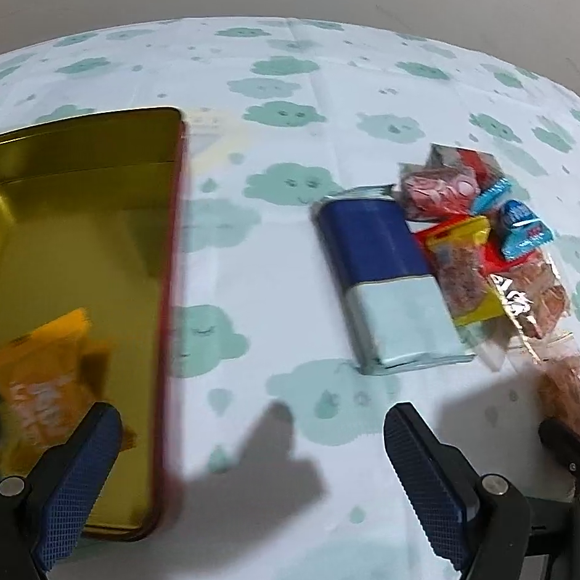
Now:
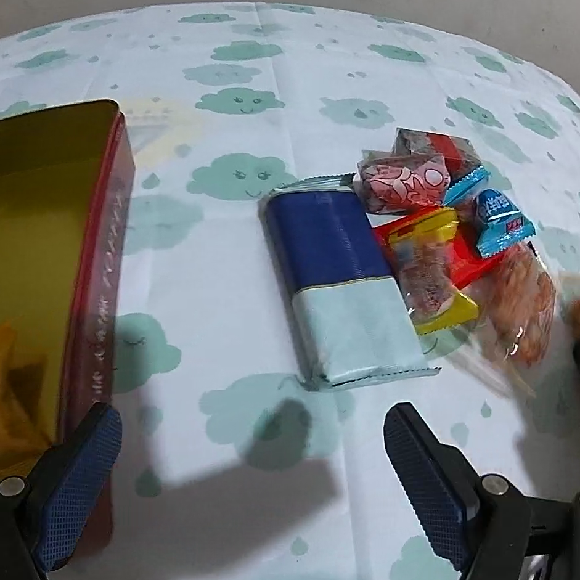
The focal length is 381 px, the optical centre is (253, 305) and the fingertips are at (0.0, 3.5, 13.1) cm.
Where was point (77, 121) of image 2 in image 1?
[141, 126]
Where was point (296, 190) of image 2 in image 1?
[345, 197]
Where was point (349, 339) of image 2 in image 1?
[398, 329]
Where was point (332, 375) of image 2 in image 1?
[385, 358]
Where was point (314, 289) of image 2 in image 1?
[366, 285]
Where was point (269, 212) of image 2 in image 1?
[322, 217]
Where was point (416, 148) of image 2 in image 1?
[448, 162]
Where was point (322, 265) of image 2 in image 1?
[372, 264]
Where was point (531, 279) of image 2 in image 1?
[549, 281]
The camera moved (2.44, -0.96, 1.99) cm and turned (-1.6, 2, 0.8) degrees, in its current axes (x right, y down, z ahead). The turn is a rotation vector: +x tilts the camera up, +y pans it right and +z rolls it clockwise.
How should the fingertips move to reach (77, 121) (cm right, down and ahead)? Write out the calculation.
In image 1: (141, 126)
Lens distortion: too large to triangulate
Depth: about 19.9 cm
Right of the camera: about -11.0 cm
Down from the camera: about -11.5 cm
Offset = (right, down, depth) - fingertips = (-11.0, -11.5, 19.9) - (0.0, 3.5, 13.1) = (-11.0, -15.0, 6.8) cm
Between the fingers? no
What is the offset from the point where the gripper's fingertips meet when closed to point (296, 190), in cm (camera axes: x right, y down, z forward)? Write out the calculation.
In image 1: (345, 197)
Lens distortion: too large to triangulate
Depth: about 20.5 cm
Right of the camera: about 2.4 cm
Down from the camera: about -6.4 cm
Offset = (right, down, depth) - fingertips = (2.4, -6.4, 20.5) - (0.0, 3.5, 13.1) = (2.4, -9.9, 7.4) cm
Between the fingers? no
